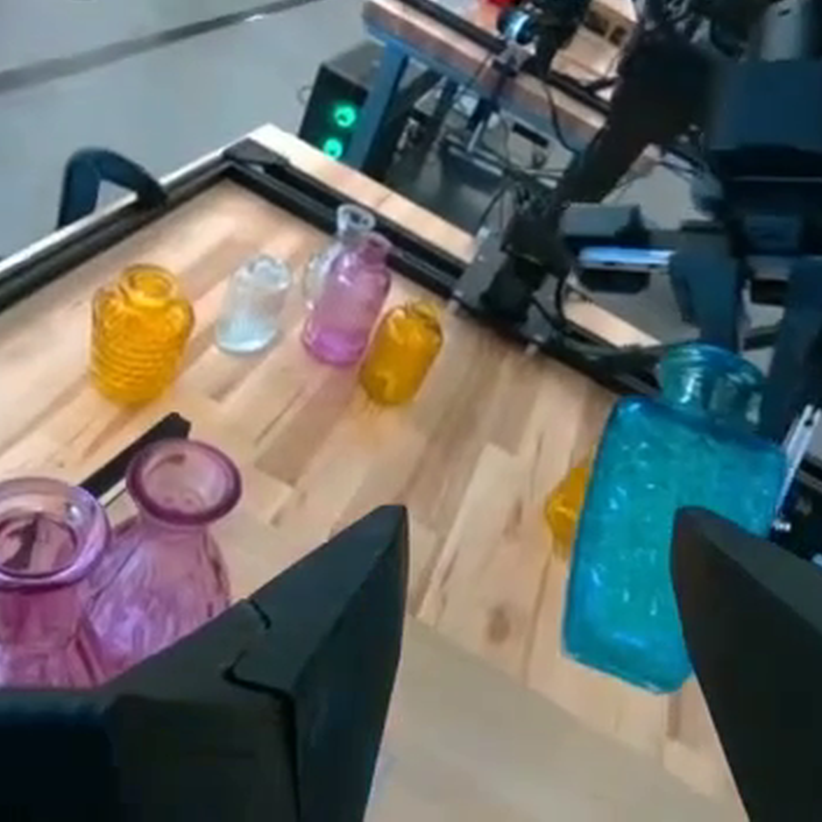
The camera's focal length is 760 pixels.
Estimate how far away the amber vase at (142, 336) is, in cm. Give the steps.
Real size ≈ 10.6 cm
Edges: (142, 266), (142, 401)
Size in the image = 401 - 266 = 135 px
Depth = focal length · real size / size in the image = 760 · 10.6 / 135 = 59.7 cm
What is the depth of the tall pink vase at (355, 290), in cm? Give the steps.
Real size ≈ 13.2 cm
Edges: (324, 362), (379, 235)
Size in the image = √((379 - 324)² + (362 - 235)²) = 138 px
Depth = focal length · real size / size in the image = 760 · 13.2 / 138 = 72.7 cm
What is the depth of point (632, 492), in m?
0.271
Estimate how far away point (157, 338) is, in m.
0.561
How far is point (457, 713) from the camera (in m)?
0.365
